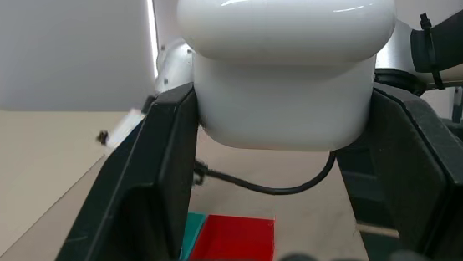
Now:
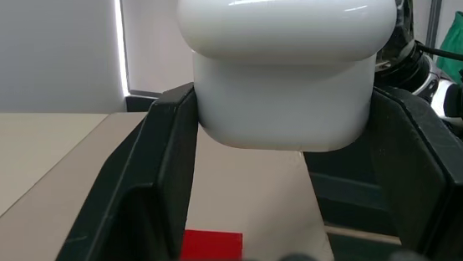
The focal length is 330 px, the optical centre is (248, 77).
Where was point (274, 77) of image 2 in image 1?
moved
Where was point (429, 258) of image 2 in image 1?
on the gripper
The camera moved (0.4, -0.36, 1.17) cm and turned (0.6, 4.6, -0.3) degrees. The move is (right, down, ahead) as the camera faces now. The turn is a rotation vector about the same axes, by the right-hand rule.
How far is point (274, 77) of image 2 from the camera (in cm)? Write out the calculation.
In image 1: it moved, so can't triangulate
Estimated depth ≈ 8.8 cm
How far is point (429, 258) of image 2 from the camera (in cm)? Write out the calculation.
In image 1: it moves with the camera, so can't triangulate
Estimated depth ≈ 6.6 cm
